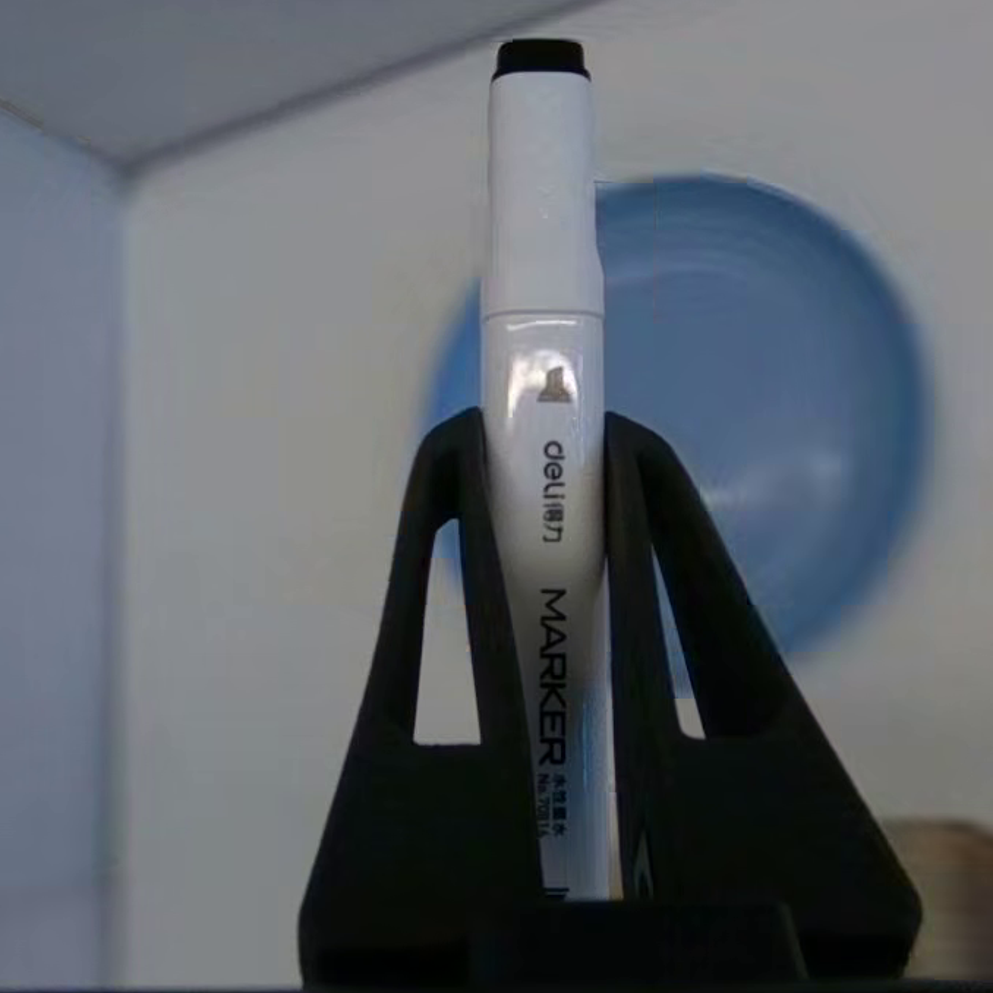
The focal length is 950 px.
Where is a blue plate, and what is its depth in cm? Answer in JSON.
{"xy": [772, 387], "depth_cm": 36.7}
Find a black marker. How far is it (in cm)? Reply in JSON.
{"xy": [544, 387], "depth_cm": 11.3}
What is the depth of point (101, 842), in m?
0.494
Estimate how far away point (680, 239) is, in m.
0.386
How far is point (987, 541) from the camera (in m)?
0.328
